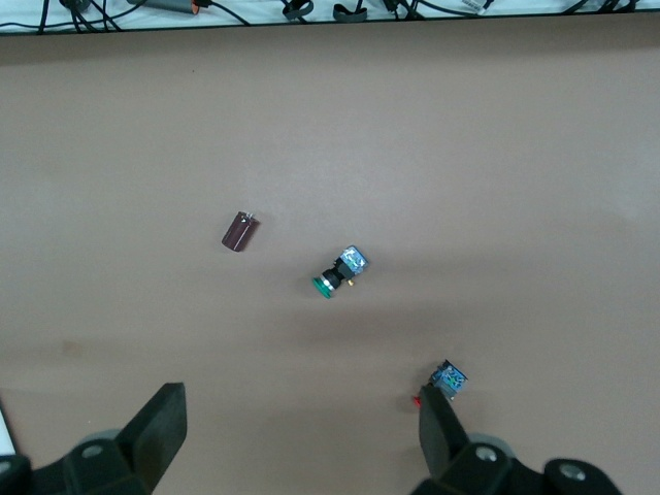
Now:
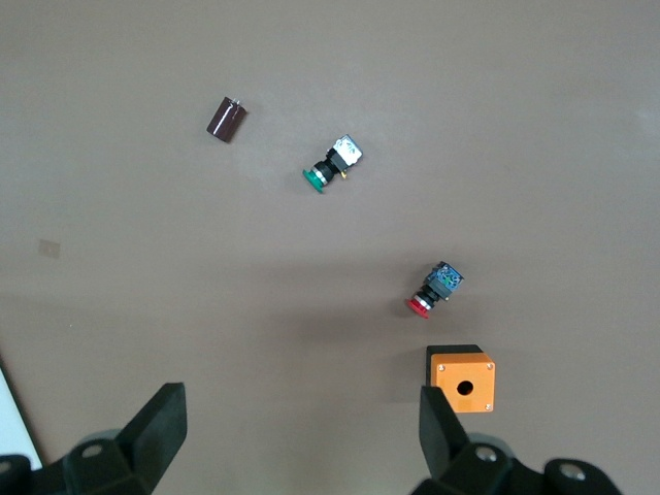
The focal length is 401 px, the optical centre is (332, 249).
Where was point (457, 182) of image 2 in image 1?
[458, 285]
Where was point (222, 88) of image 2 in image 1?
[236, 202]
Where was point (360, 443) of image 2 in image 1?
out of view
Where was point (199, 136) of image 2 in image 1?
[213, 246]
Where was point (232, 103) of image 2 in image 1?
[246, 217]
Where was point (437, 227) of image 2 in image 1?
[440, 328]
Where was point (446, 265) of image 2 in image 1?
[450, 366]
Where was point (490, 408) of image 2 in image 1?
out of view
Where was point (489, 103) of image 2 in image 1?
[486, 213]
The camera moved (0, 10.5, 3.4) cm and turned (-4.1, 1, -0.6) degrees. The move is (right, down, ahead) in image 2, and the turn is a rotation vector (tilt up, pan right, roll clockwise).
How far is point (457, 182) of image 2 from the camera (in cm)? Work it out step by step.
Same point in image 1: (458, 285)
Lens distortion: small
Without the rotation = (458, 285) rotated by (4.1, -1, 0.6) degrees = (450, 257)
Disparity in y = 257 - 182 = 75 px
Pixels from centre = 257 - 249 = 8 px
Depth = (focal length * move down - pixels from centre * move ahead) / disparity = (401 * 10.5 - 8 * 3.4) / 75 = (4210.5 - 27.2) / 75 = 4183.3 / 75 = 55.8 cm
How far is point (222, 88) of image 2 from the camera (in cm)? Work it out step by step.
Same point in image 1: (236, 202)
Lens distortion: small
Without the rotation = (236, 202) rotated by (4.1, -1, 0.6) degrees = (228, 171)
Disparity in y = 171 - 88 = 83 px
Pixels from centre = 171 - 249 = -78 px
Depth = (focal length * move down - pixels from centre * move ahead) / disparity = (401 * 10.5 - (-78) * 3.4) / 83 = (4210.5 - (-265.2)) / 83 = 4475.7 / 83 = 53.9 cm
